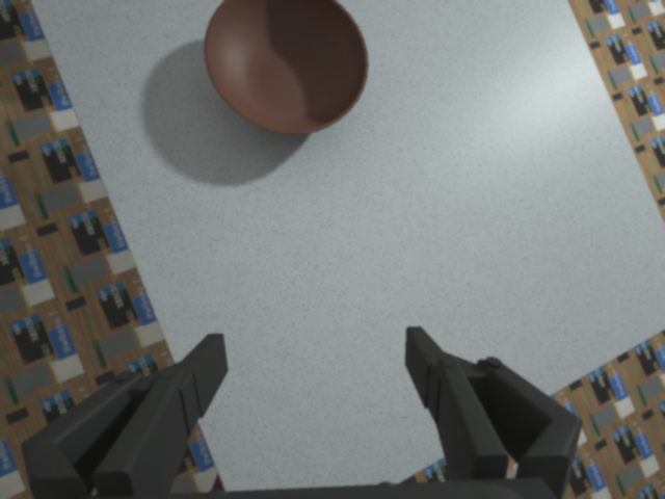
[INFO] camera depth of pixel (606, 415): 0.979 meters.
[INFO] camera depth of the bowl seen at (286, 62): 0.272 meters.
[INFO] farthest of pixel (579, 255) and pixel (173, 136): Pixel (579, 255).
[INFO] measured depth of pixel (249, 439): 0.245 meters.
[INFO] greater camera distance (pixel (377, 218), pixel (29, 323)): Pixel (29, 323).
